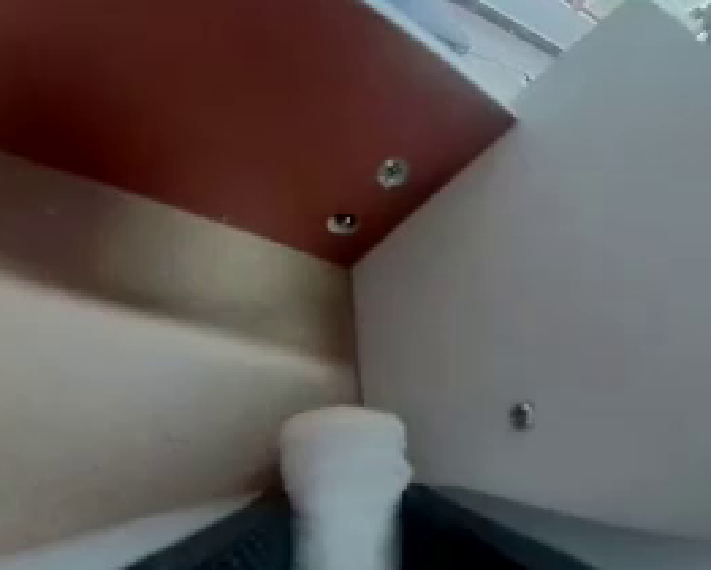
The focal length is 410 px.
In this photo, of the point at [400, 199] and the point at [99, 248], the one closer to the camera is the point at [99, 248].
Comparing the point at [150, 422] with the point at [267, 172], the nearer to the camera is the point at [150, 422].
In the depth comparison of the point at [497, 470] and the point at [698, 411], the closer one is the point at [698, 411].
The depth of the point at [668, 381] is 3in.
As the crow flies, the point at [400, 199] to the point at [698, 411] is 5in.
